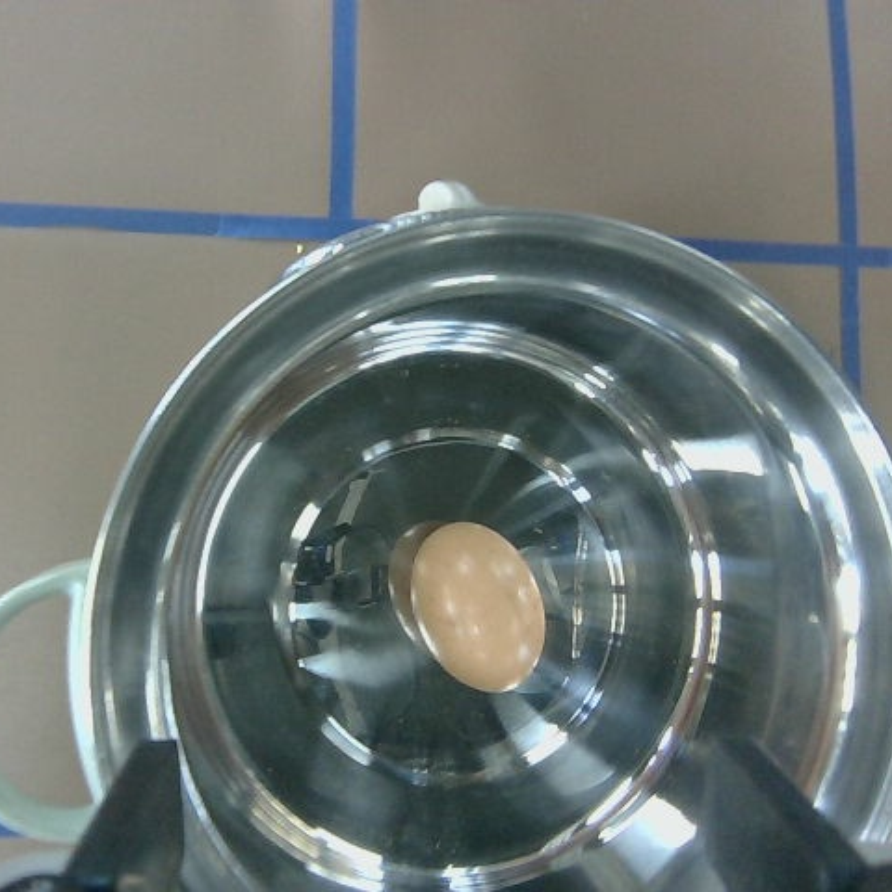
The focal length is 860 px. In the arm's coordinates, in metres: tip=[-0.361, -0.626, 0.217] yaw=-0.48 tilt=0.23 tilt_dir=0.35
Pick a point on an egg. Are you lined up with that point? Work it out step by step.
Egg: pixel (474, 593)
Spot straight below the gripper: (339, 631)
Gap right in the picture ≈ 0.041 m
Gap up in the picture ≈ 0.017 m
Picture right, in the arm's axes = (cos(yaw), sin(yaw)) = (cos(-0.48), sin(-0.48)) = (0.887, -0.462)
Picture up, in the arm's axes = (-sin(yaw), cos(yaw)) = (0.462, 0.887)
Move = gap right × picture right + gap up × picture up = 0.041 × (0.887, -0.462) + 0.017 × (0.462, 0.887) = (0.044, -0.004) m
New position = tip + move = (-0.361, -0.626) + (0.044, -0.004) = (-0.317, -0.630) m
Distance to move = √(0.044² + (-0.004)²) = 0.044 m
Lined up (within 0.02 m)? 0.044 ≥ 0.02, so no
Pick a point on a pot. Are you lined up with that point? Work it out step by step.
Pot: pixel (562, 381)
Spot straight below the gripper: (339, 631)
Gap right in the picture ≈ 0.077 m
Gap up in the picture ≈ 0.090 m
Picture right, in the arm's axes = (cos(yaw), sin(yaw)) = (cos(-0.48), sin(-0.48)) = (0.887, -0.462)
Picture up, in the arm's axes = (-sin(yaw), cos(yaw)) = (0.462, 0.887)
Move = gap right × picture right + gap up × picture up = 0.077 × (0.887, -0.462) + 0.090 × (0.462, 0.887) = (0.110, 0.044) m
New position = tip + move = (-0.361, -0.626) + (0.110, 0.044) = (-0.251, -0.582) m
Distance to move = √(0.110² + 0.044²) = 0.118 m
Lined up (within 0.02 m)? 0.118 ≥ 0.02, so no
